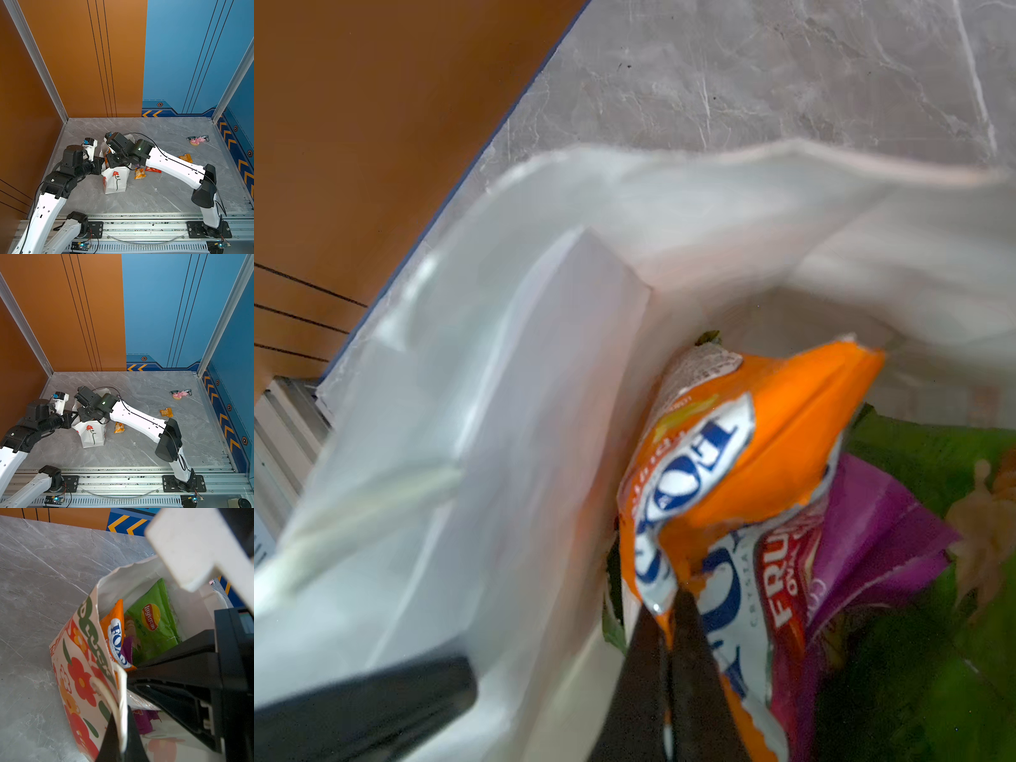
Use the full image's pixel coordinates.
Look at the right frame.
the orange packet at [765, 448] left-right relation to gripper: right
